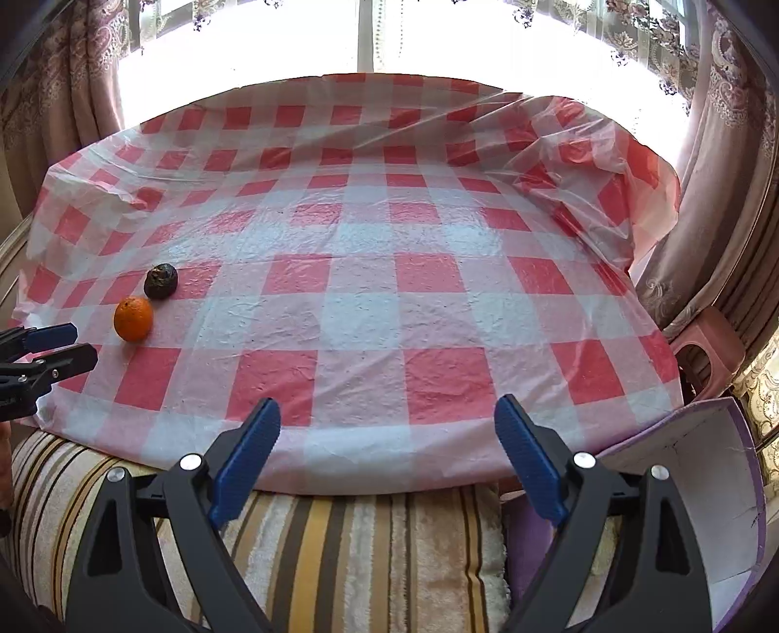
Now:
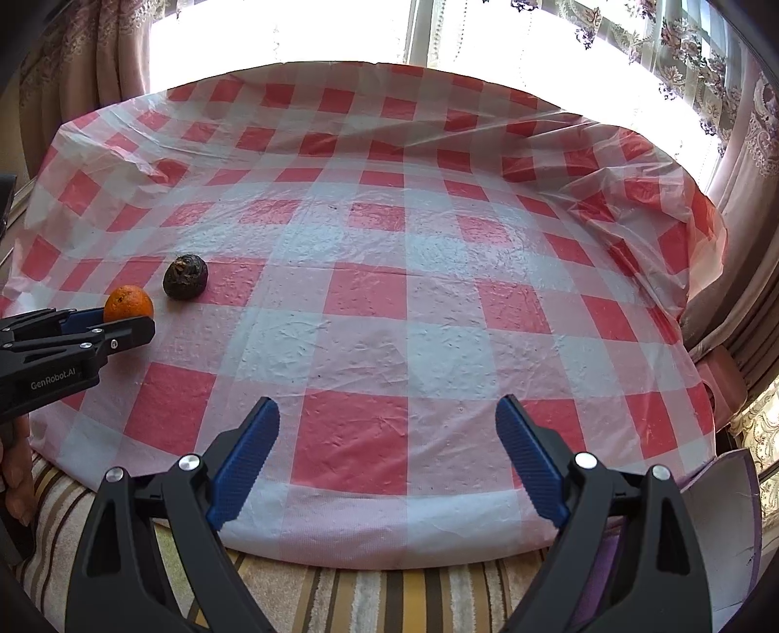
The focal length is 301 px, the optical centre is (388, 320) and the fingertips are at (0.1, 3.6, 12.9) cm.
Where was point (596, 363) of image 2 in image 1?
[515, 315]
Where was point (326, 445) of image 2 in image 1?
[252, 389]
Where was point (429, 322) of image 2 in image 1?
[345, 292]
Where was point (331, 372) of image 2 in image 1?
[261, 336]
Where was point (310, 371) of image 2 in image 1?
[246, 337]
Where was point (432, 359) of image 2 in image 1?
[343, 320]
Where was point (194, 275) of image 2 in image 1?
[166, 278]
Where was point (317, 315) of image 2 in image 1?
[256, 297]
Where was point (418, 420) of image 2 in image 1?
[324, 367]
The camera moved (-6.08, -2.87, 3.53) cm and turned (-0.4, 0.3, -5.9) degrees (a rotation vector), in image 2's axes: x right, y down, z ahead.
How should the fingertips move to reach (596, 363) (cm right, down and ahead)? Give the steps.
In image 1: (515, 315)
Lens distortion: too large to triangulate
Estimated depth: about 19.0 cm
Right of the camera: about 16.0 cm
Down from the camera: about 3.3 cm
From the fingertips = (right, down, depth) - fingertips = (16.0, 3.3, 19.0) - (0.1, 3.6, 12.9) = (15.9, -0.3, 6.1) cm
Between the fingers? no
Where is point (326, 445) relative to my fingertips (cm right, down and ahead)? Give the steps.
In image 1: (252, 389)
Lens distortion: too large to triangulate
Estimated depth: about 13.9 cm
Right of the camera: about -3.1 cm
Down from the camera: about 6.3 cm
From the fingertips = (right, down, depth) - fingertips = (-3.1, 6.3, 13.9) - (0.1, 3.6, 12.9) = (-3.2, 2.7, 1.0) cm
Between the fingers? no
